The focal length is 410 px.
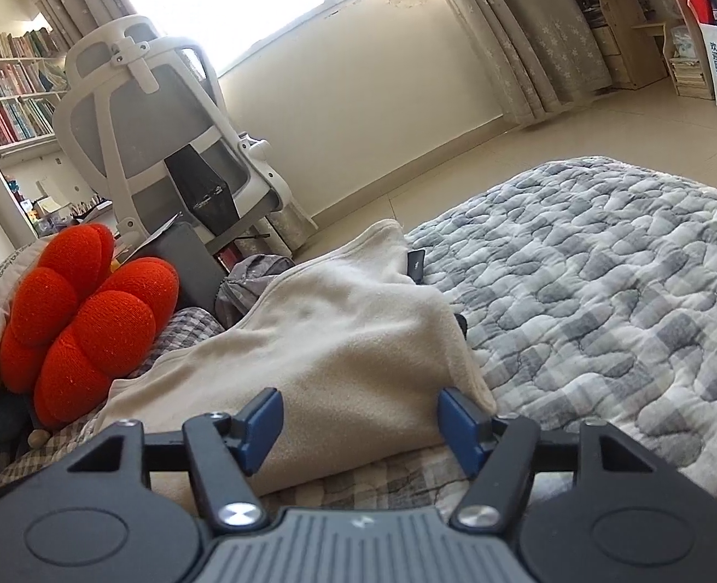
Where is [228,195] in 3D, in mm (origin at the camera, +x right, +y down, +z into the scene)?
(-347, -256, 1030)

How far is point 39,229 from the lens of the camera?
116.6 centimetres

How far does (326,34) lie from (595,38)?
4.710 ft

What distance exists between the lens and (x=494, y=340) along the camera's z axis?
182mm

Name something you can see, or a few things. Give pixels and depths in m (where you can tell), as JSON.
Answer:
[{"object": "quilt", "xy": [629, 319], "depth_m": 0.144}, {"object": "bookshelf", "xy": [0, 99]}]

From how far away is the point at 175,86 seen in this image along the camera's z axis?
909 millimetres

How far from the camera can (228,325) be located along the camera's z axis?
2.521 feet

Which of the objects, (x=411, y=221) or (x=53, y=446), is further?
(x=411, y=221)

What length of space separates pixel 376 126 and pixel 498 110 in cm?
68.2

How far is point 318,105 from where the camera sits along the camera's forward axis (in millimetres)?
2013

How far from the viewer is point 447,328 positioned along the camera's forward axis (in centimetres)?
16.1

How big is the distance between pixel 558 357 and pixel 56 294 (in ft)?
2.155

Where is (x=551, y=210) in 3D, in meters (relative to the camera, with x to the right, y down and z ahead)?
(0.131, -0.055, 0.251)

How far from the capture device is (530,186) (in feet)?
0.976

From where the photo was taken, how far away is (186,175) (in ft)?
3.186

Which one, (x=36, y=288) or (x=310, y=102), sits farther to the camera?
(x=310, y=102)

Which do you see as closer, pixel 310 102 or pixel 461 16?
pixel 461 16

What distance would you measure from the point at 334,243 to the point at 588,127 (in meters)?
1.313
